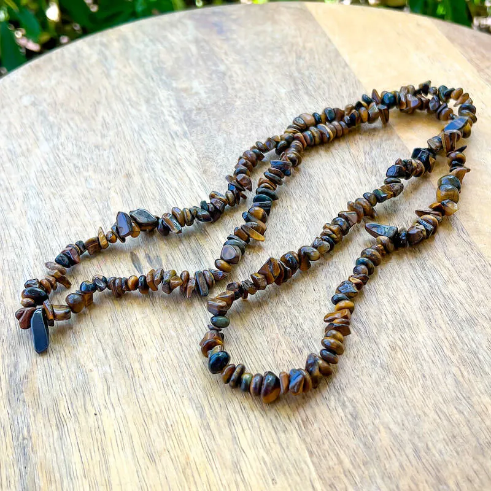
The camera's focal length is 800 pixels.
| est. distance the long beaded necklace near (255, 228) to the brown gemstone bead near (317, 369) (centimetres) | 6.7 |
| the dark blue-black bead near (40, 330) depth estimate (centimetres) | 29.2 |
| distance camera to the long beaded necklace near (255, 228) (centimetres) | 31.8 |
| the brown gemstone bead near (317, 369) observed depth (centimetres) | 27.9 |
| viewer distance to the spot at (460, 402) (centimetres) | 27.6 |
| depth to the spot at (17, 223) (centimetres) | 32.9 |
